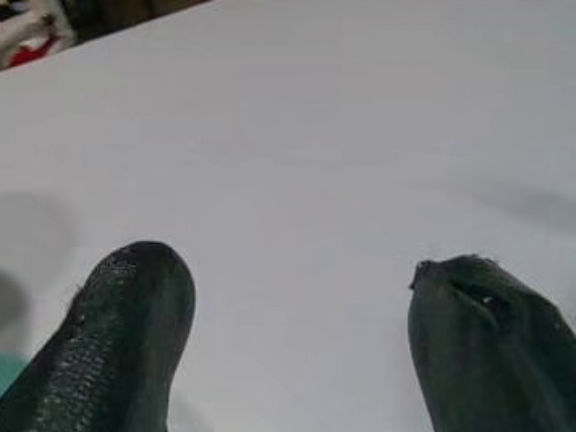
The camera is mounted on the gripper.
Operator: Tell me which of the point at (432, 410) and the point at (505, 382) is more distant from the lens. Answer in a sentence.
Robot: Of the two, the point at (432, 410) and the point at (505, 382), the farther is the point at (432, 410).
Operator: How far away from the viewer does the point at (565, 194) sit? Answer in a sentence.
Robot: The estimated depth of the point at (565, 194) from the camera is 321 millimetres.
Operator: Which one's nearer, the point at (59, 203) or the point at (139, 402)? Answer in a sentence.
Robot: The point at (59, 203) and the point at (139, 402) differ in depth, and the closer of them is the point at (139, 402).
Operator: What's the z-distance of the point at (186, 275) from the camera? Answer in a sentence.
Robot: Measured from the camera, the point at (186, 275) is 100 millimetres away.
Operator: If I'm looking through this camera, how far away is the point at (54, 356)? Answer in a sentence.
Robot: The camera's distance to the point at (54, 356) comes out to 67 millimetres.
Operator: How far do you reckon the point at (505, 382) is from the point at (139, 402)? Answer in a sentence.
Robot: From the point at (505, 382) to the point at (139, 402) it is 39 millimetres.
